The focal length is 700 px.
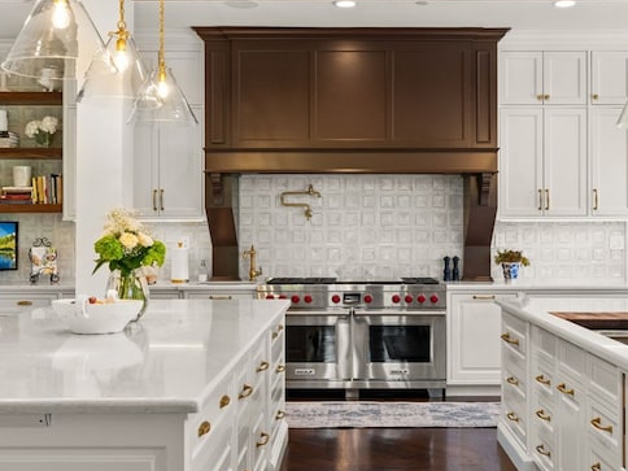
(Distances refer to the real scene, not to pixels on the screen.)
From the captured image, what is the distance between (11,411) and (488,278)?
176 inches

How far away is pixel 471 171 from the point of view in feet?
17.9

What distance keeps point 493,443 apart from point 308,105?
2.88 metres

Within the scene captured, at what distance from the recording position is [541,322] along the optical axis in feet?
10.4

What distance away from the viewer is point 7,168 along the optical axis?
19.9ft

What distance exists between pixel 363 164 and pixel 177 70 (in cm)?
168

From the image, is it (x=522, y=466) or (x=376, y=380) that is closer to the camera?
(x=522, y=466)

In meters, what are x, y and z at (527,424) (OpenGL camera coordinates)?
(1.13, -1.00, -3.64)

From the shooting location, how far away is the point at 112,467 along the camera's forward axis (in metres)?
1.78

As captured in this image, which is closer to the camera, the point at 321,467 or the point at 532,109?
the point at 321,467

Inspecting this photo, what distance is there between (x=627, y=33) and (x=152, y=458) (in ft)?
17.1

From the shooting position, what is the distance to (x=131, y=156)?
4778mm

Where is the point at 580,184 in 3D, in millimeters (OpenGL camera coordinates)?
(2179, 414, -5593)

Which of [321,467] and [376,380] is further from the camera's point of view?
[376,380]

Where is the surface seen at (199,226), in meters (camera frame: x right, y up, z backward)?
(-0.97, 0.08, -5.99)

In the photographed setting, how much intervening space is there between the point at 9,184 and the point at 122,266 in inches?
140

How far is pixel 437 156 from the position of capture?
5483 millimetres

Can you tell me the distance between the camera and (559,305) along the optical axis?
3731 millimetres

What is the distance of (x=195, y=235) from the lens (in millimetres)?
5988

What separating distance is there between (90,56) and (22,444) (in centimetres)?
140

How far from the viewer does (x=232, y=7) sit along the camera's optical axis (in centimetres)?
506
